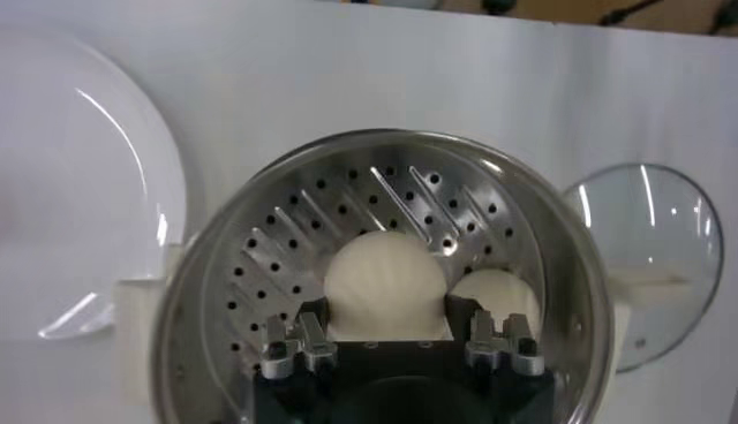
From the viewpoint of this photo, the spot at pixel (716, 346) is 541 mm away.
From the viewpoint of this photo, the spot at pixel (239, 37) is 387 mm away.
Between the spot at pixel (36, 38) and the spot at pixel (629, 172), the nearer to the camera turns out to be the spot at pixel (36, 38).
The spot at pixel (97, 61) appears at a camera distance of 353 mm.
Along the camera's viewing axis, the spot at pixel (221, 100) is 397 mm out.
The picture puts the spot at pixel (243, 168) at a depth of 414 mm.
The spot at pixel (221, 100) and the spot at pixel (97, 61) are 112 mm apart.
